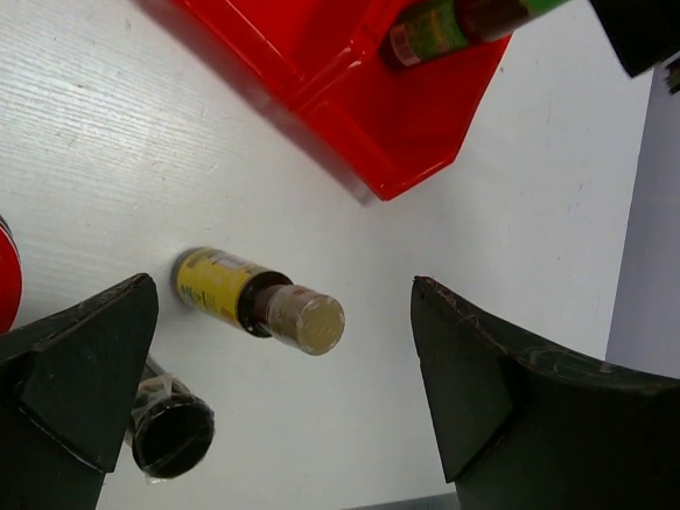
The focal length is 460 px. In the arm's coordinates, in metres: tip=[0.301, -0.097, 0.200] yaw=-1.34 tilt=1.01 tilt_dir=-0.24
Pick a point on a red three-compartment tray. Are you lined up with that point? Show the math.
Red three-compartment tray: pixel (305, 16)
Spot straight below the gripper: (125, 251)
Offset right in the image ~ 0.137 m
Offset up in the image ~ 0.184 m
Image right, in the arm's axes = (cos(yaw), sin(yaw)) = (cos(-1.34), sin(-1.34)) = (0.229, -0.973)
Image up, in the arm's axes = (-sin(yaw), cos(yaw)) = (0.973, 0.229)
Move = offset right * image right + offset up * image up = 0.137 * (0.229, -0.973) + 0.184 * (0.973, 0.229) = (0.210, -0.091) m
Goal = tip + move = (0.301, -0.097) + (0.210, -0.091) = (0.511, -0.188) m
Distance to move = sqrt(0.210**2 + (-0.091)**2) = 0.229 m
Lined up (within 0.02 m)? 0.229 >= 0.02, so no
